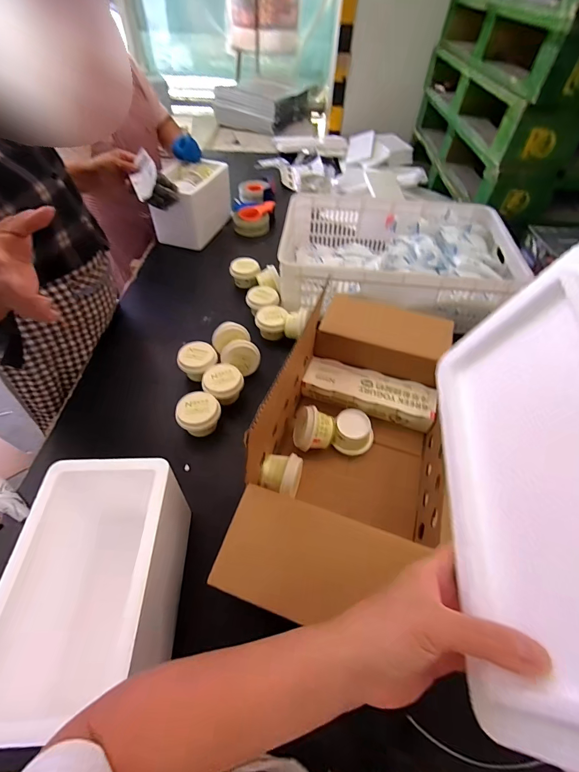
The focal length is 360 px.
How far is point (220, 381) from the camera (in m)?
0.747
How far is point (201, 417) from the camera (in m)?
0.701
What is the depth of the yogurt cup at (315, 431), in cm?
68.9
